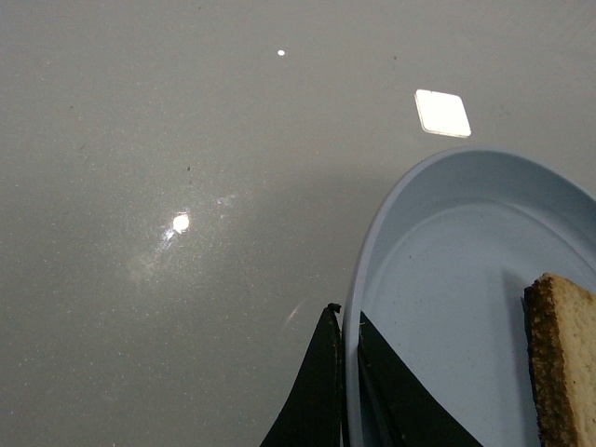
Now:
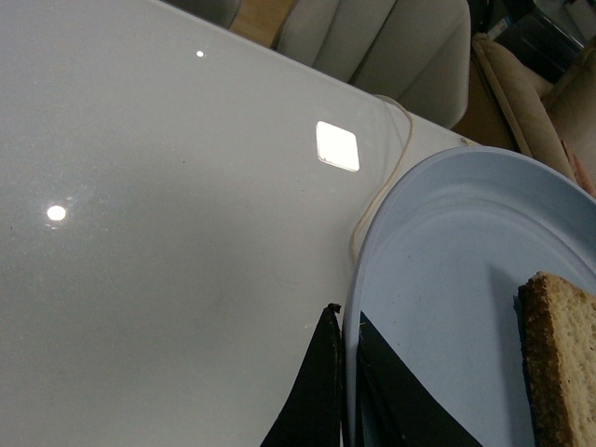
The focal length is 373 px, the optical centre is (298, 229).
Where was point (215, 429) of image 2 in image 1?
out of view
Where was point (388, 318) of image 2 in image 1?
moved
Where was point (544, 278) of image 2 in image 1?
moved
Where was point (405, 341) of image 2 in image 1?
moved
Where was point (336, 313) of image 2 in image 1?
on the gripper
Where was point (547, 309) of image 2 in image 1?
moved
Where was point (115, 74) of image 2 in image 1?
out of view
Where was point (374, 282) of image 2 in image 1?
moved
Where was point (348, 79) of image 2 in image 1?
out of view
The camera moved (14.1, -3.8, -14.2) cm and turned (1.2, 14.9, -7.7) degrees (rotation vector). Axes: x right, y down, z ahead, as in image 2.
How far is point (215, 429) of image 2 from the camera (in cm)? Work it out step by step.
Same point in image 1: out of view, so can't triangulate
Estimated depth: about 31.5 cm
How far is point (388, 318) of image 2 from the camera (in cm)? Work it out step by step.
Same point in image 1: it moved, so can't triangulate
Estimated depth: about 11.8 cm
